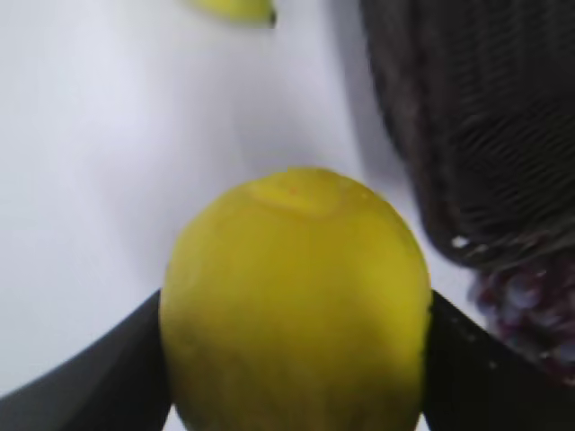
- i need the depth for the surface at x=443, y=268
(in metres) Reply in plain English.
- About 0.341m.
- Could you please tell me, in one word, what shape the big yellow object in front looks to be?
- Round
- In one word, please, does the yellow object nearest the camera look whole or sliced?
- Whole
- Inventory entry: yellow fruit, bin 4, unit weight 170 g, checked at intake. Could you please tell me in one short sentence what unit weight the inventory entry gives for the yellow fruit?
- The entry gives a unit weight of 170 g.
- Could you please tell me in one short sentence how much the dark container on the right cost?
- I can't tell its price from the photo.
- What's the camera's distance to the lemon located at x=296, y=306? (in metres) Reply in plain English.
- Somewhere near 0.090m.
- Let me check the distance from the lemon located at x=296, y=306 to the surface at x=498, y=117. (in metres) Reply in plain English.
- About 0.245m, straight-line.
